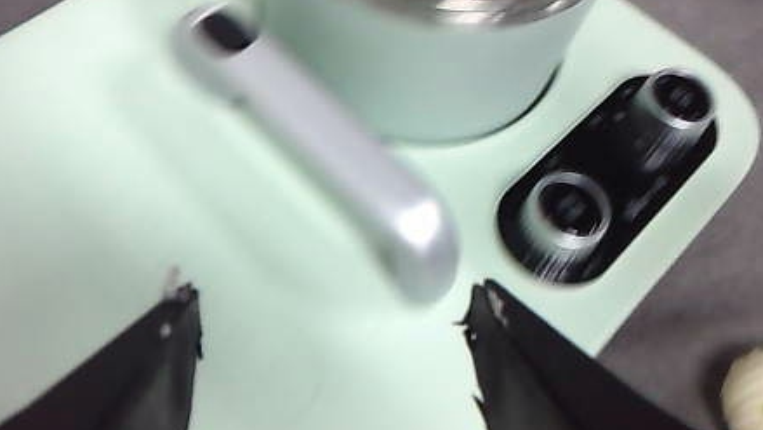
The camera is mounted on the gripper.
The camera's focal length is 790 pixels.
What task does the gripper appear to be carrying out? Reaching towards a handle
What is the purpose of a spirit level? A spirit level shows whether a surface is horizontal or vertical.
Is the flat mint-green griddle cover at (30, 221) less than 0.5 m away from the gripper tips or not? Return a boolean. True
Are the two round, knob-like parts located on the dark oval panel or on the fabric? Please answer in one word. Panel
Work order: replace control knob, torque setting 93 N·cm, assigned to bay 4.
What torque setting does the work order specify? 93 N·cm
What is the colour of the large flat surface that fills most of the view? The large flat surface is pale mint green.
